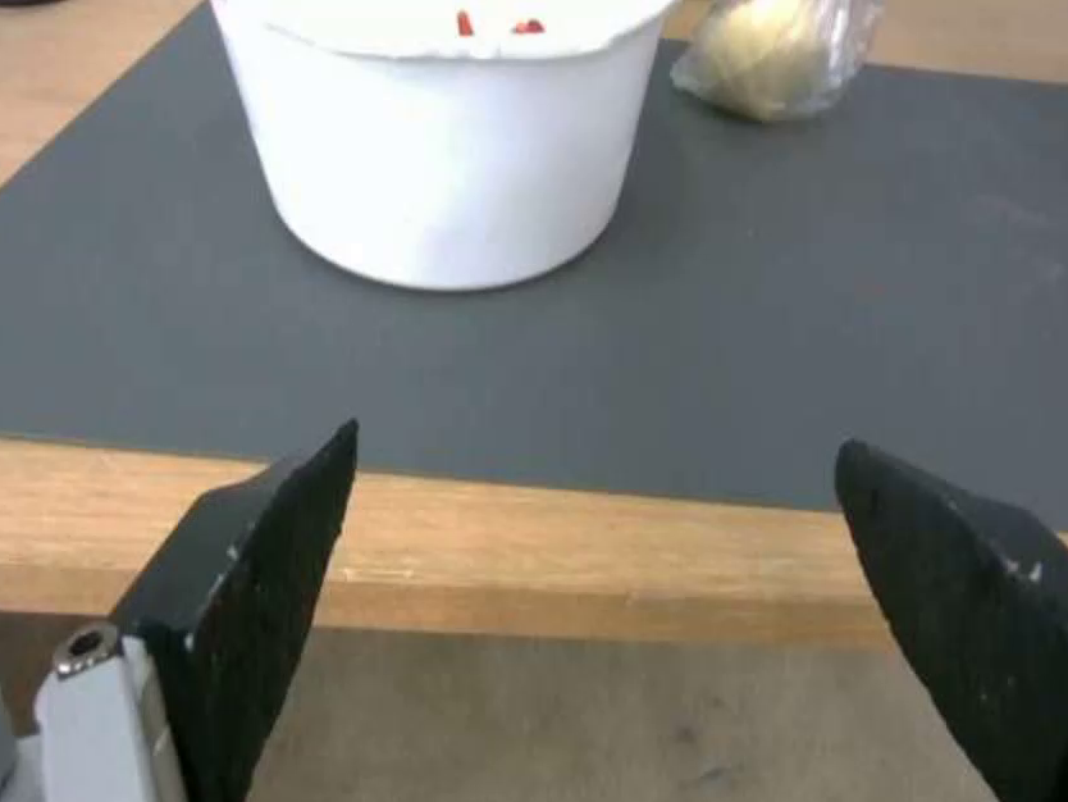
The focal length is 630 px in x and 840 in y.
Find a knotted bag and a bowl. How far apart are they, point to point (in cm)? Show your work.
Knotted bag: pixel (772, 57), depth ≈ 38.4 cm
Bowl: pixel (445, 137), depth ≈ 23.8 cm
Gap in the image plane ≈ 20.5 cm
Depth gap = 38.4 − 23.8 = 14.6 cm
Distance = √(gap in the image plane² + depth gap²) = √(20.5² + 14.6²) = 25.2 cm
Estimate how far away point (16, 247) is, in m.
0.284
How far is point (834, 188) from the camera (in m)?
0.382
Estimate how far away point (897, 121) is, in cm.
45.2
